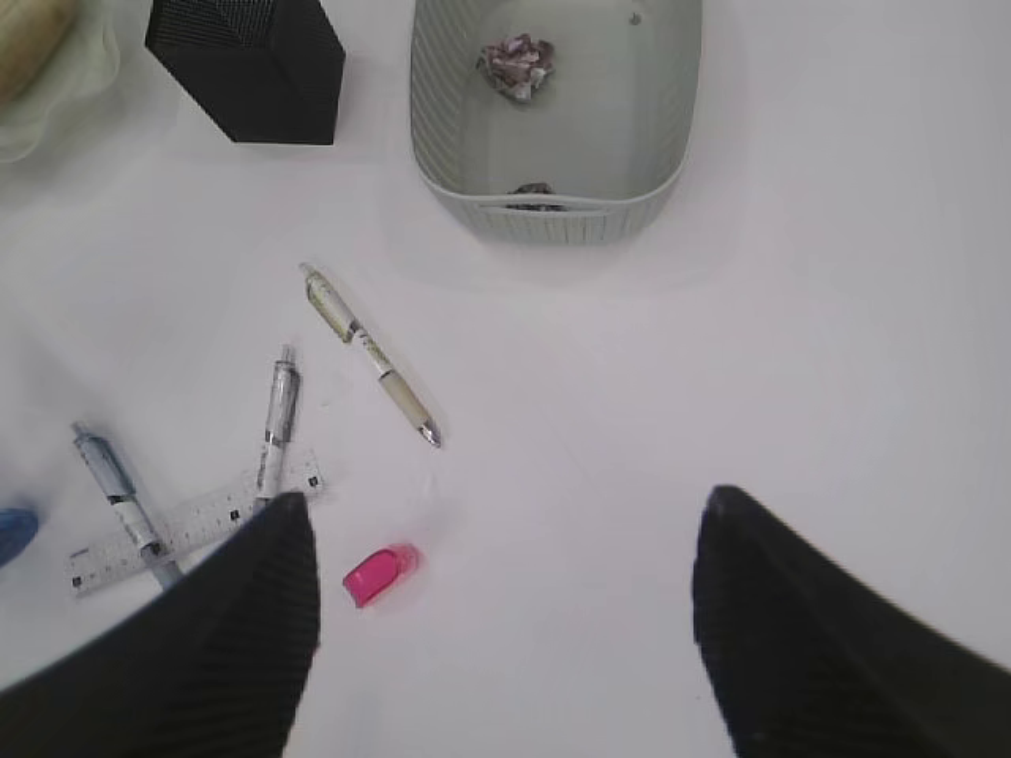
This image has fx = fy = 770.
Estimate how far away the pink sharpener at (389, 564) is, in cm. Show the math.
True size ~ 4.4 cm
Opposite edges: (351, 593), (413, 547)
Size in the image = sqrt((413 - 351)**2 + (593 - 547)**2) = 77 px
Distance = focal length * true size / size in the image = 770 * 4.4 / 77 = 44.0 cm
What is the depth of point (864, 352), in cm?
45.3
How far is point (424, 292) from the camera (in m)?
0.491
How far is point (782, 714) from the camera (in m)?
0.089
